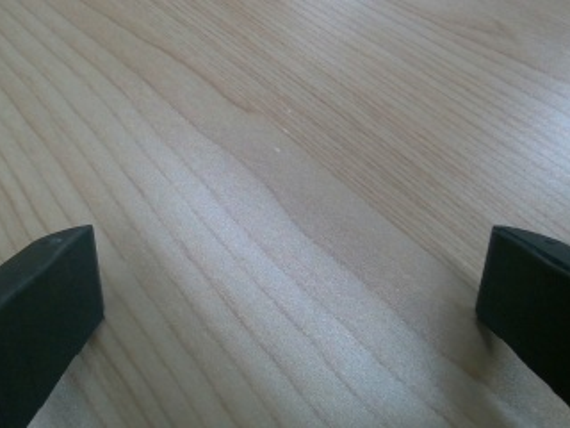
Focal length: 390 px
depth reading for point 234,100 = 125mm
point 533,118 z distance from camera = 130mm
nearer to lens (point 244,29 / point 440,209) = Point 440,209
point 433,341 depth estimate = 95mm
depth reading for point 243,116 = 123mm
depth reading for point 219,252 = 102mm
